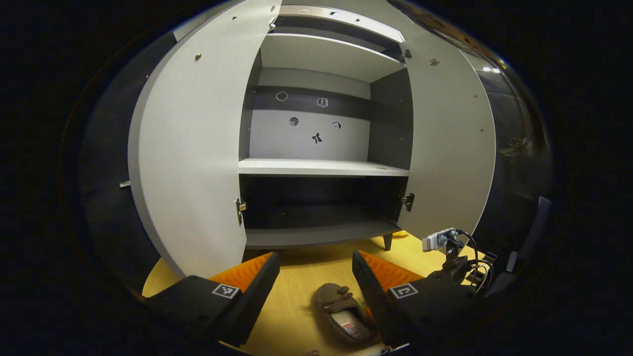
What's the depth of the grey shoe cabinet at (321, 168) in this frame?
(1) 210 mm
(2) 355 mm
2

How far is the spot at pixel (297, 65) from me, looking through this camera?
(1) 487 mm
(2) 1752 mm
(3) 924 mm
1

what depth is the spot at pixel (355, 201) at
(1) 663 mm
(2) 1288 mm
(3) 4857 mm
(4) 2501 mm
1

Can you estimate how far the spot at pixel (399, 269) is from the spot at pixel (370, 157)?
(1) 1963 mm
(2) 615 mm
(3) 1099 mm
(4) 344 mm
2

How far off is the spot at pixel (370, 157) from whoever took this picture?
(1) 1174 mm
(2) 650 mm
2

